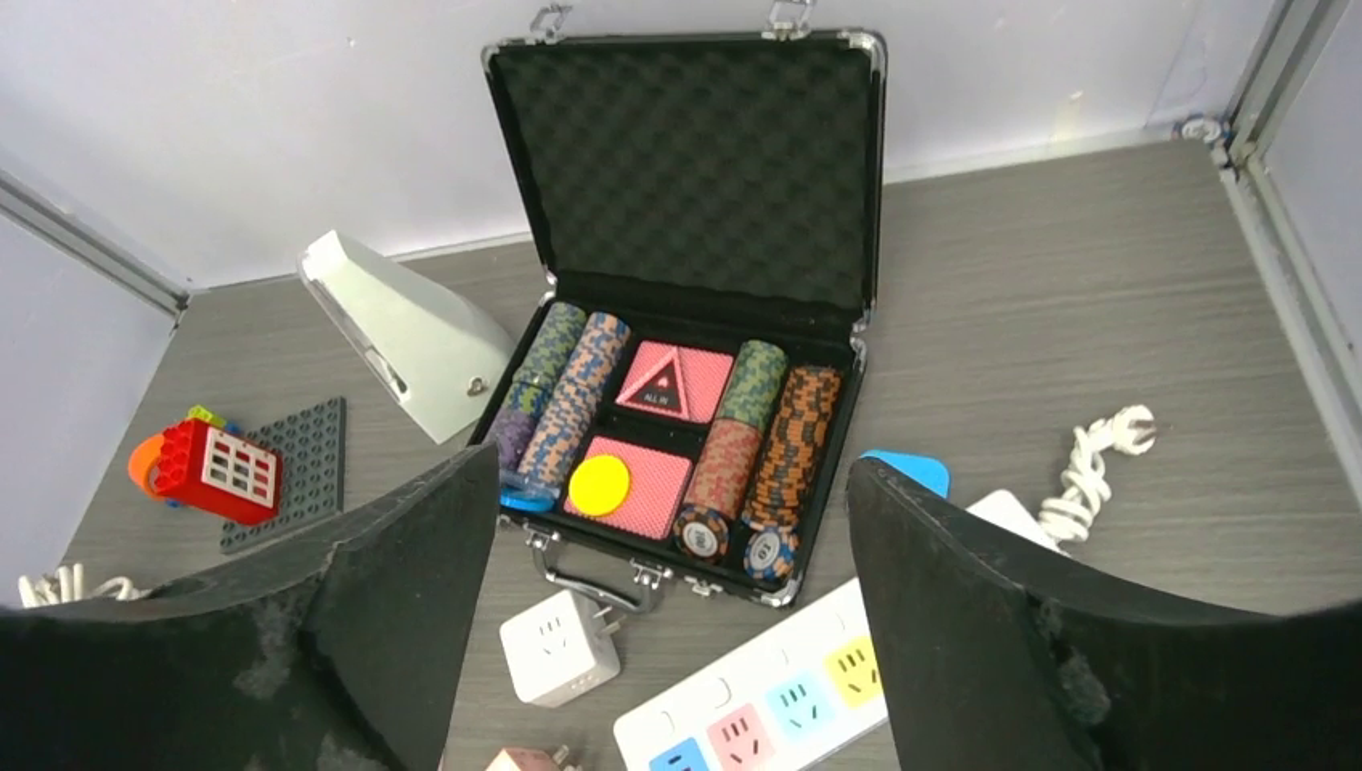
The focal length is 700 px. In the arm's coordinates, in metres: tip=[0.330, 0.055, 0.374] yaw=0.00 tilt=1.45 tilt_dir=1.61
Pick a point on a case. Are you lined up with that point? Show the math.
Case: at (709, 161)
Going straight down, the gripper lands at: (846, 694)
Offset right in the picture ≈ -0.044 m
Offset up in the picture ≈ 0.343 m
Picture right, in the arm's axes = (cos(yaw), sin(yaw)) = (cos(0.00), sin(0.00)) = (1.000, 0.000)
Picture up, in the arm's axes = (-sin(yaw), cos(yaw)) = (0.000, 1.000)
Move = offset right × picture right + offset up × picture up = -0.044 × (1.000, 0.000) + 0.343 × (0.000, 1.000) = (-0.044, 0.343) m
Target = tip + move = (0.330, 0.055) + (-0.044, 0.343) = (0.286, 0.398) m
Length of the move = √((-0.044)² + 0.343²) = 0.346 m
Lined up (within 0.02 m)? 0.346 ≥ 0.02, so no
